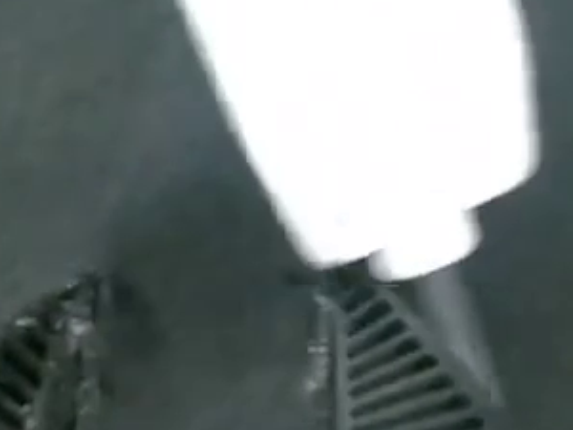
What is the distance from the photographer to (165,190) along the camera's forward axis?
0.407 ft

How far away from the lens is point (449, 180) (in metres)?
0.13

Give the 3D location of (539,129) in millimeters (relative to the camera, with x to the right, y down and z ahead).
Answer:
(37, -13, 134)

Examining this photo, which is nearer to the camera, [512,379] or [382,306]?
[382,306]

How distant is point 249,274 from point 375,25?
0.134 feet

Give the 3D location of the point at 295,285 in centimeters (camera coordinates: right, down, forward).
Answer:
(0.1, 1.1, 13.5)

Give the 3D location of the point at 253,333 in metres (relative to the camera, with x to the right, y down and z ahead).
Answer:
(-0.005, 0.019, 0.137)

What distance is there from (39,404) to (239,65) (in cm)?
5.2

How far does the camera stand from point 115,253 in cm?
12.6

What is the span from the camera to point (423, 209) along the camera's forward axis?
0.438 ft

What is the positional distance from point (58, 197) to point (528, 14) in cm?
7.1

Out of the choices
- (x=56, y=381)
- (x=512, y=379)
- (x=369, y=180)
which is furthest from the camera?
(x=512, y=379)

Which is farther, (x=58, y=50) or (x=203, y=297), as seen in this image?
(x=203, y=297)

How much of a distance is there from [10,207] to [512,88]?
0.07 meters

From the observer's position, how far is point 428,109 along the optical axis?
12.8cm

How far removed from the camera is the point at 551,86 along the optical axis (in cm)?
13.2

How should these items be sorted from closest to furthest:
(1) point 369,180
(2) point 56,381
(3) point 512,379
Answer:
1. (2) point 56,381
2. (1) point 369,180
3. (3) point 512,379

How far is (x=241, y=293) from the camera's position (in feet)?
0.44

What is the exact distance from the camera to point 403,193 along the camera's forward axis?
0.13 metres

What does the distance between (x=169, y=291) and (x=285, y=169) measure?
0.03 meters

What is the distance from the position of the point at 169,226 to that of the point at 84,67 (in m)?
0.03

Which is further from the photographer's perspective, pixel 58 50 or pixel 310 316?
pixel 310 316

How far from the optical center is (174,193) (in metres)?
0.12
